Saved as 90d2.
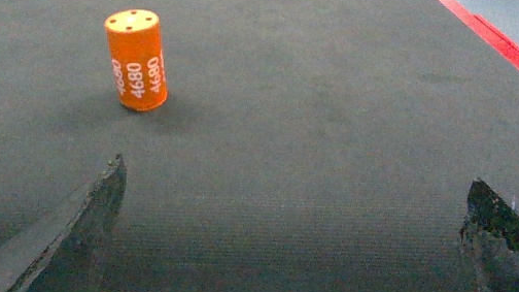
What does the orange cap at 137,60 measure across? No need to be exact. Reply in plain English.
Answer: Maybe 4 centimeters.
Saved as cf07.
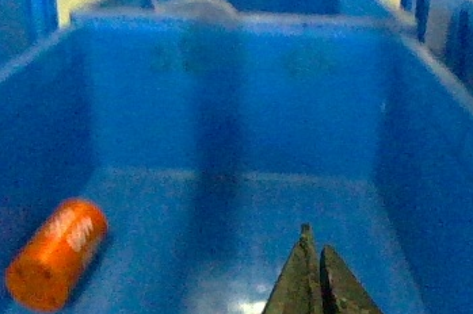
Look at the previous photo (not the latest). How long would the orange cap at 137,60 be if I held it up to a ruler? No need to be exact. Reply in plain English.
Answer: around 9 centimeters
